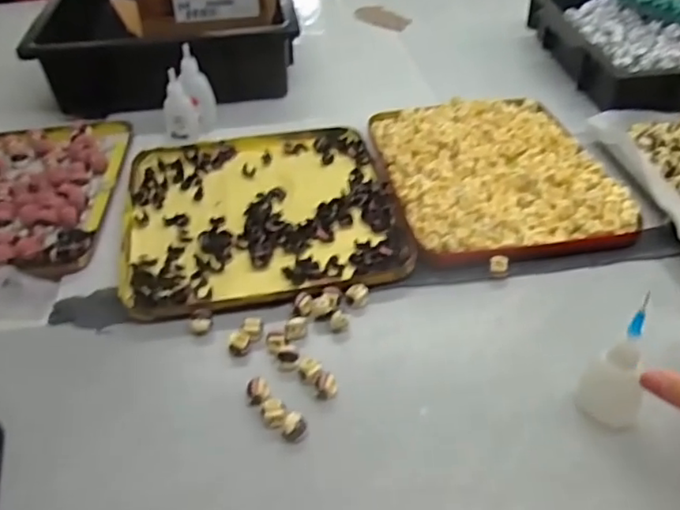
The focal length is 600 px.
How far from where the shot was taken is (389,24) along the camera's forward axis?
90.0 centimetres

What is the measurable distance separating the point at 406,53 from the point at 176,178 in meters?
0.428

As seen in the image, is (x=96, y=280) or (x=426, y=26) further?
(x=426, y=26)

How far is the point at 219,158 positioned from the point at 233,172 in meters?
0.023

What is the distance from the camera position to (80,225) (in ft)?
1.800

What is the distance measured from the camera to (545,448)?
37.3 cm

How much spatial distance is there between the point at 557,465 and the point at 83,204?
45.7cm

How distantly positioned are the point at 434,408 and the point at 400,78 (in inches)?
21.91

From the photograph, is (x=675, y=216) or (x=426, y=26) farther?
(x=426, y=26)

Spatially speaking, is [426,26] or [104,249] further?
[426,26]

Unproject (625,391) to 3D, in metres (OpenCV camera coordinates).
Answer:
(0.179, 0.086, 0.383)

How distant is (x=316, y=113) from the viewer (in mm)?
790

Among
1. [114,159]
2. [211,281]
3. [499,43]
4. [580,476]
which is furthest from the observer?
[499,43]

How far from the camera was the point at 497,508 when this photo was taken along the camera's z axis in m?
0.348

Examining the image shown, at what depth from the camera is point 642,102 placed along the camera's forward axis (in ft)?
2.101

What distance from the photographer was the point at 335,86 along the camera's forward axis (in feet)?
2.713

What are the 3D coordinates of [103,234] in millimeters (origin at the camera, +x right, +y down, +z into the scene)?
(-210, -19, 527)

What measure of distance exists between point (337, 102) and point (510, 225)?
0.368 meters

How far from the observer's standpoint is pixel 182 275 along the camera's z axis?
19.40 inches

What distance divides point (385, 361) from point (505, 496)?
123mm

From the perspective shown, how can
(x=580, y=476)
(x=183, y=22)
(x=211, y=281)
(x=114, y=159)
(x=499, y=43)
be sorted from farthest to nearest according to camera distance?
(x=499, y=43) > (x=183, y=22) > (x=114, y=159) > (x=211, y=281) > (x=580, y=476)

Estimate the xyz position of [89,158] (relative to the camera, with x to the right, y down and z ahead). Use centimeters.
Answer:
(-25.7, -9.9, 60.8)

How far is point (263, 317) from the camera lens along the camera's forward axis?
0.455 m
